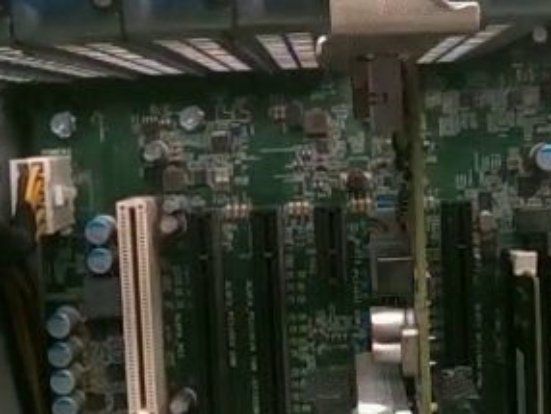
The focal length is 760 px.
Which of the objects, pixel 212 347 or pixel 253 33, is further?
pixel 212 347

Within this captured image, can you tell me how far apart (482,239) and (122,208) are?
0.377 ft

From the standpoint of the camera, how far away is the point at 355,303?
249 mm

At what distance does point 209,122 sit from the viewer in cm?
24.8

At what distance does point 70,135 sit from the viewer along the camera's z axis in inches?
9.87

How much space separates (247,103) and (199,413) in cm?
10.2

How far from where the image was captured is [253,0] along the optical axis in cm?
13.5

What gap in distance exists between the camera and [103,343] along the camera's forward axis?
256 millimetres

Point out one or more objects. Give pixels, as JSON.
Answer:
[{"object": "gpu", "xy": [411, 326]}]

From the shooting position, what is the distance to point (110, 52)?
170 mm

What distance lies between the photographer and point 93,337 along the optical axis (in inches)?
10.09

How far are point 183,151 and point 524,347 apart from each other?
0.406ft

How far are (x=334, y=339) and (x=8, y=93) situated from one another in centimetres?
13.1

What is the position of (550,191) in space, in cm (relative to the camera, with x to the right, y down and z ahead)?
(9.0, -0.5, 24.0)

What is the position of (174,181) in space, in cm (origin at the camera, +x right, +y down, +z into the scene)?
(-3.2, -0.8, 24.8)

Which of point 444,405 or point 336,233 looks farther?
point 336,233

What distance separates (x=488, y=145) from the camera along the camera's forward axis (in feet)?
0.79
